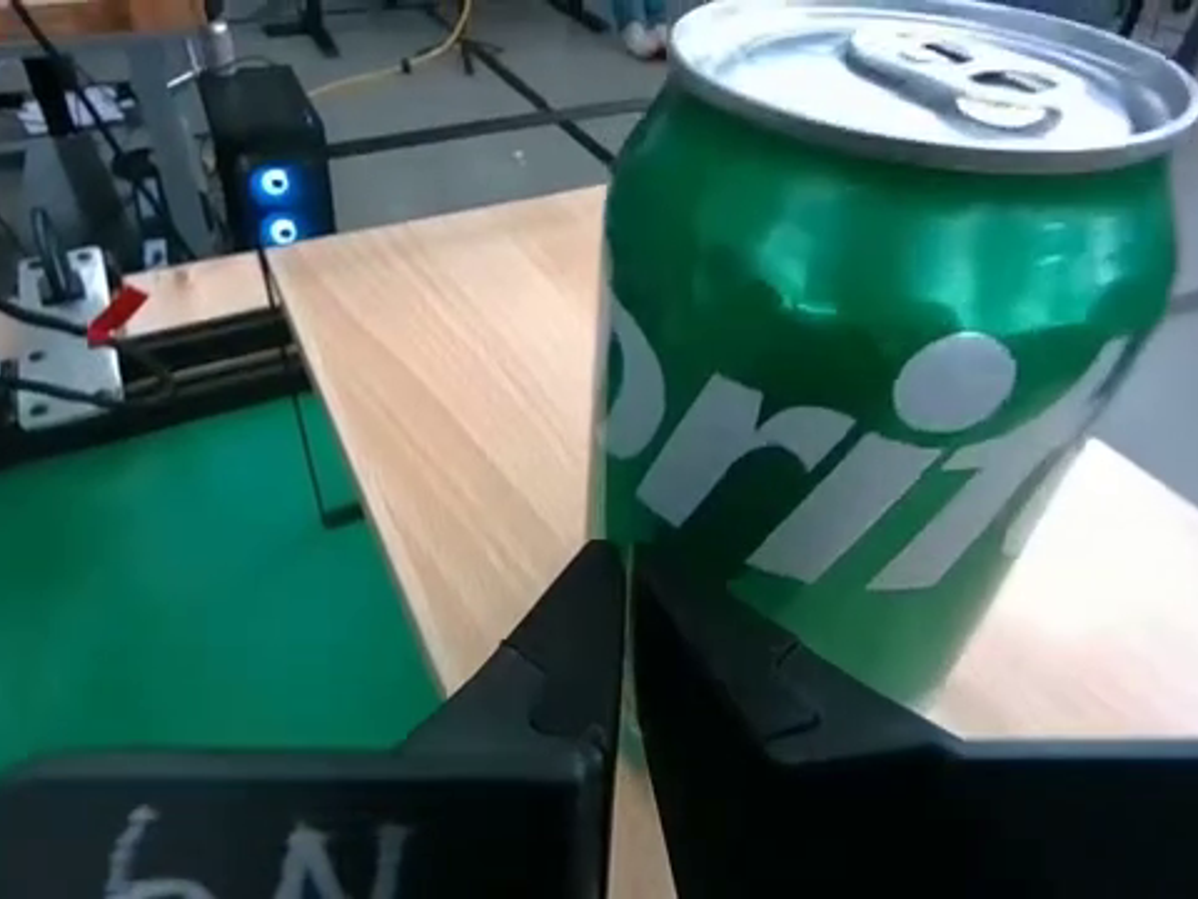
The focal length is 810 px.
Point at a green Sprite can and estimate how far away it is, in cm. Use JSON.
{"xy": [892, 233], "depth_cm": 8.4}
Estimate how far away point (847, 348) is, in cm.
8.7
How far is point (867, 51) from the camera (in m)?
0.097
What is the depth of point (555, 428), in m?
0.232
